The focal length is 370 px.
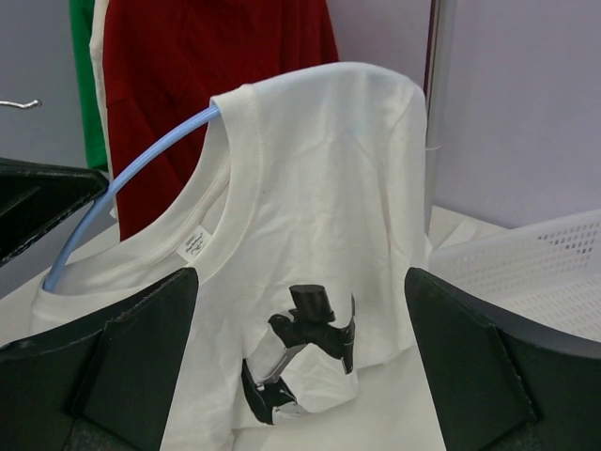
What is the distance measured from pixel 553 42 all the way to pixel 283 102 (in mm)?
428

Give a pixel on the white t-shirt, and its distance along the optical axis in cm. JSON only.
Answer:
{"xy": [319, 188], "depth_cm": 27.6}

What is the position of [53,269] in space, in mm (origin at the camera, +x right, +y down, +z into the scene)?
(-182, 29, 264)

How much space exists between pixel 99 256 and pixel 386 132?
24.1 cm

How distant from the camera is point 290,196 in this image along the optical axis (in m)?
0.275

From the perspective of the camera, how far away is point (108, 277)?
0.286 m

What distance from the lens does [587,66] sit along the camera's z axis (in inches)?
18.09

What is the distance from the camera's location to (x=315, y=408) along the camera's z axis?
0.371m

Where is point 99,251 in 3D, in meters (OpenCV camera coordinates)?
(-0.385, 0.041, 0.685)

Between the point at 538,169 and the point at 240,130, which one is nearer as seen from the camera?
the point at 240,130

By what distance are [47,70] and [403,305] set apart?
64.7cm

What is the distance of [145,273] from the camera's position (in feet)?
0.960

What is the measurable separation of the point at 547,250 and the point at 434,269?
0.179 m

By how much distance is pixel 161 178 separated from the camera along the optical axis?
34.5 centimetres

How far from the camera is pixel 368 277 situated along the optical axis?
344 millimetres

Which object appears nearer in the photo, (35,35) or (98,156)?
(98,156)

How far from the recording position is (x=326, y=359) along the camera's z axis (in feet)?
1.123

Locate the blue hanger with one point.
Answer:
(141, 164)

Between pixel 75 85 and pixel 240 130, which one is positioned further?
pixel 75 85
